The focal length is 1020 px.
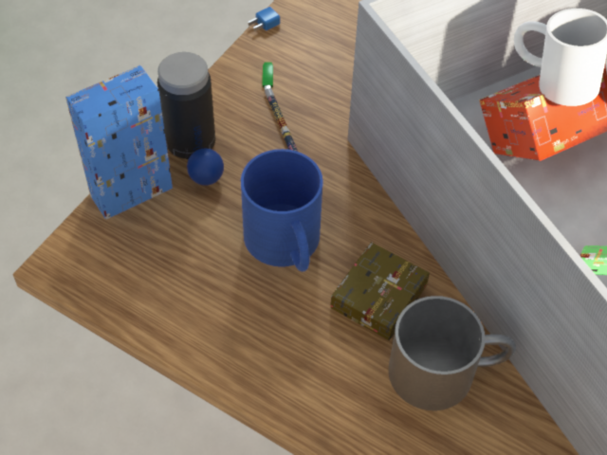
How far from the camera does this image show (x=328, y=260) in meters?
1.136

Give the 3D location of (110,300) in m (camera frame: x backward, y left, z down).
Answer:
(-1.099, 0.209, 0.079)

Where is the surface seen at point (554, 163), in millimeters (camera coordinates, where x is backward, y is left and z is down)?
(-1218, -298, -76)

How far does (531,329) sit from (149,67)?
1648 mm

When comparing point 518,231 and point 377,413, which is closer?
point 518,231

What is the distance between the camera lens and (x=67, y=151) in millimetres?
2299

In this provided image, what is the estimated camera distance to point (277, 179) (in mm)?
1137

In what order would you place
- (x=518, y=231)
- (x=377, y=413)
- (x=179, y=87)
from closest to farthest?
(x=518, y=231), (x=377, y=413), (x=179, y=87)

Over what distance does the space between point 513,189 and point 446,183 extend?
12.8cm

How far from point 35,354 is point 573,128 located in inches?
48.87

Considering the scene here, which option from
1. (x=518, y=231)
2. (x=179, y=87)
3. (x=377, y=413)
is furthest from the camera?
(x=179, y=87)

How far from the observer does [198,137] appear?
118.2 cm

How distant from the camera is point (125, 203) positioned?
1.160m

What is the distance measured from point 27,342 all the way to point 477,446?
4.048 feet

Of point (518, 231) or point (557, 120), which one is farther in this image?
point (557, 120)

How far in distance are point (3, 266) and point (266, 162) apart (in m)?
1.176

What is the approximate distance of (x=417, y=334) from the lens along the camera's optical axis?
3.511 feet

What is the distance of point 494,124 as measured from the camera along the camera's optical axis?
3.924 feet

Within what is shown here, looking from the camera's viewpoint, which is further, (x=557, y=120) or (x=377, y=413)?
(x=557, y=120)

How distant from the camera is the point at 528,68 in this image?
51.44 inches

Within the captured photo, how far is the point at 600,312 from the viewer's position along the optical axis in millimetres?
868

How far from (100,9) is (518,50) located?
166.1 cm

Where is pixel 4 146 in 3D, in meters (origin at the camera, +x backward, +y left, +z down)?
(-2.303, 0.679, -0.184)
